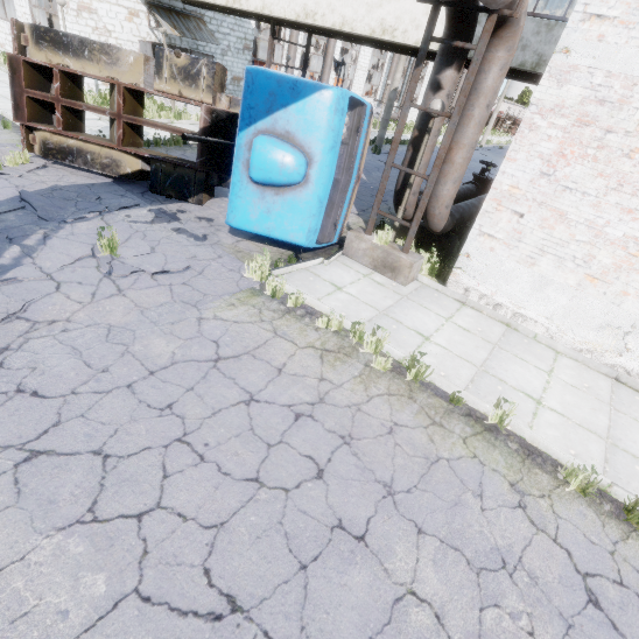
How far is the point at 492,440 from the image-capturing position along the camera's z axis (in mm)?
5006

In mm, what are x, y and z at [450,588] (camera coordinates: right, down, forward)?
(1203, 2469, 3366)

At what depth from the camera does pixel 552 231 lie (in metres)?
6.91

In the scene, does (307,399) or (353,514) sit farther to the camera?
(307,399)

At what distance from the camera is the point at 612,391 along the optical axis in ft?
21.7

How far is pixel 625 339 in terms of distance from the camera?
678 centimetres

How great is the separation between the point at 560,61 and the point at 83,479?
8717 millimetres

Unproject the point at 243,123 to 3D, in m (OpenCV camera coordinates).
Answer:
(-1.35, -3.48, 6.70)

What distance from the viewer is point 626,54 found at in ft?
18.4

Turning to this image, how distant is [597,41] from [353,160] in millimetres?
4186

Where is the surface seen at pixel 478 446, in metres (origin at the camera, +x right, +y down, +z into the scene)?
(2.09, 1.67, 4.87)

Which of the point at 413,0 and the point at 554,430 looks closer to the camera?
the point at 554,430

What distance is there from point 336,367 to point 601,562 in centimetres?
369

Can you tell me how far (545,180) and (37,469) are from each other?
8388 millimetres

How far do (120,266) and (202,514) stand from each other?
4737 millimetres

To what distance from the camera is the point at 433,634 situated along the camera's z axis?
304cm

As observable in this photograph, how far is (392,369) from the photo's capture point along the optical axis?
5806 millimetres

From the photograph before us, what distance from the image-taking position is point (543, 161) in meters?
6.65

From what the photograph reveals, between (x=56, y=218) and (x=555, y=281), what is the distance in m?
9.82

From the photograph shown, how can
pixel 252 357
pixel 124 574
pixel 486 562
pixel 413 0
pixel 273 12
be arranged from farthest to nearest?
pixel 273 12 > pixel 413 0 > pixel 252 357 > pixel 486 562 > pixel 124 574

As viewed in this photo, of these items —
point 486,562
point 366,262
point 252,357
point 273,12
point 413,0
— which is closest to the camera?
point 486,562

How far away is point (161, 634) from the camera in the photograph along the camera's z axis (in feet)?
8.84

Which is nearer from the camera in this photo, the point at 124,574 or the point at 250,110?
the point at 124,574
